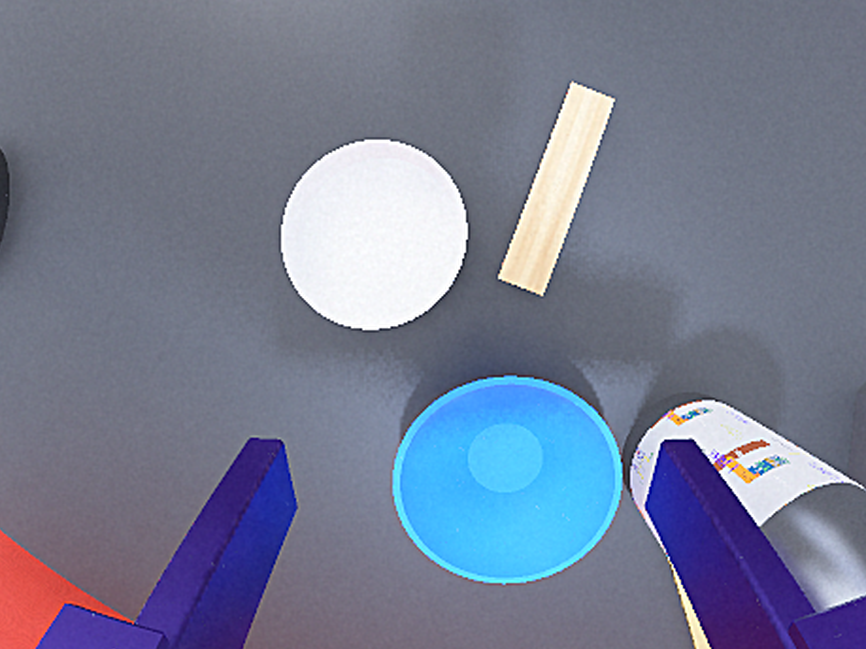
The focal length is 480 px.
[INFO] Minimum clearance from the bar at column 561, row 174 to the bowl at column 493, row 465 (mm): 36 millimeters
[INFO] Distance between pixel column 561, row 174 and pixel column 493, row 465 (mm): 121 millimeters
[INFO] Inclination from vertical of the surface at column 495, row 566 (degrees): 27 deg
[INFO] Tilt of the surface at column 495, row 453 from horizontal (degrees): 0 deg
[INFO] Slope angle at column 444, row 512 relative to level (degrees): 51 deg
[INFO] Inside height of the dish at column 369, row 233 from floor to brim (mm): 13 millimeters
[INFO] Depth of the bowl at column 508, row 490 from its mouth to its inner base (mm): 31 millimeters
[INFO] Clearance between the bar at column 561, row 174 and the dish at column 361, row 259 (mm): 16 millimeters
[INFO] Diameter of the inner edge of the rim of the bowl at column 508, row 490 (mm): 79 millimeters
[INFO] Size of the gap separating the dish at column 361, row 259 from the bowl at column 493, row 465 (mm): 31 millimeters
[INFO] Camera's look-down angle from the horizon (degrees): 81 deg
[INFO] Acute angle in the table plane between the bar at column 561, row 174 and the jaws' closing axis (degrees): 70 deg
